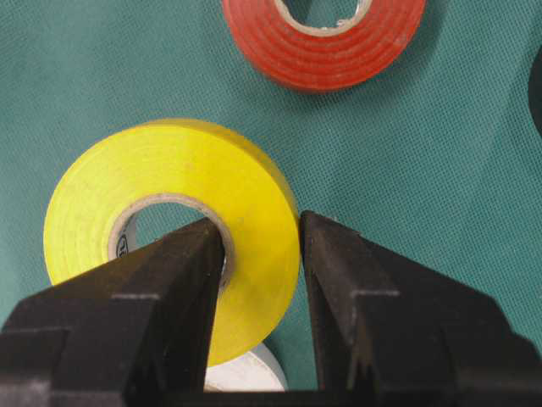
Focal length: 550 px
If I'm looking through this camera, how far away is pixel <441, 96> (cm)? Round it. 21
What is the depth value of pixel <538, 369> (cm)? Round it. 7
depth from camera for pixel <99, 350>
Measure in cm. Round it. 8
Can you tell how far pixel <119, 41> is from the camera (cm)? Round it. 21
At what distance from the camera does pixel <538, 219> appear (cm)? Round it. 22
Between pixel <119, 41> and pixel <99, 350>, how far is it (cm)? Round it. 16
Using depth, how far is pixel <110, 389> from pixel <538, 369> (cm)? Round it. 6
Which is farther out, pixel <340, 365> or pixel <110, 389>? pixel <340, 365>
